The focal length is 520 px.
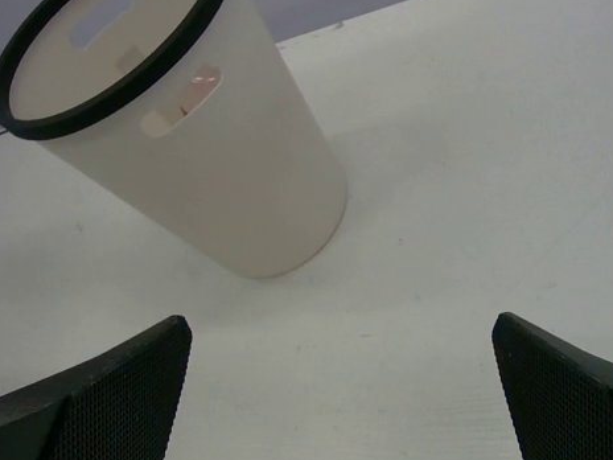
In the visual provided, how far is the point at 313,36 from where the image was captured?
2.205 ft

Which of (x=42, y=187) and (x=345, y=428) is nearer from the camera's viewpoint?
(x=345, y=428)

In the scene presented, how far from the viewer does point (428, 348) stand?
1.299 ft

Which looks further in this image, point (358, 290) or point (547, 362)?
point (358, 290)

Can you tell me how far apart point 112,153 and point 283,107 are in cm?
12.5

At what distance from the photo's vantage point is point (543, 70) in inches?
19.07

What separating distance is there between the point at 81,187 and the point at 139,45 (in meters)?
0.329

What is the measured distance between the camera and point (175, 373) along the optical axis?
138 mm

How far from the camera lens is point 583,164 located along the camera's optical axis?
41.6cm

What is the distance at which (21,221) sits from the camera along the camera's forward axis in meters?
0.750

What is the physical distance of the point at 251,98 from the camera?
1.176 ft

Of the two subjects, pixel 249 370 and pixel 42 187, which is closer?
pixel 249 370

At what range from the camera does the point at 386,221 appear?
1.558 feet

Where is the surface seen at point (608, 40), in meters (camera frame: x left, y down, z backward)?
(-0.282, -0.178, -0.470)

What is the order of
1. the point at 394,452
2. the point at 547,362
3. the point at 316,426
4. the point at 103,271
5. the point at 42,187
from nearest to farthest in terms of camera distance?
the point at 547,362
the point at 394,452
the point at 316,426
the point at 103,271
the point at 42,187

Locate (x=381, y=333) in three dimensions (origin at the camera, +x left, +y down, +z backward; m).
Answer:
(-0.061, 0.085, -0.420)

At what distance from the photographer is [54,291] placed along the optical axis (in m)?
0.636

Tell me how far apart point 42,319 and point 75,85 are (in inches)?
12.35

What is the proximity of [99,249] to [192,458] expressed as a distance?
0.993 ft

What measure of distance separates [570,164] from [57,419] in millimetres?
436

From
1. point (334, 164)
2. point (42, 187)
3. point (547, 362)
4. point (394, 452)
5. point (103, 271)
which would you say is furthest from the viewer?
point (42, 187)

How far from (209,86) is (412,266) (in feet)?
0.725

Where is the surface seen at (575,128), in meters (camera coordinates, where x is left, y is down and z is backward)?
(-0.233, -0.088, -0.437)
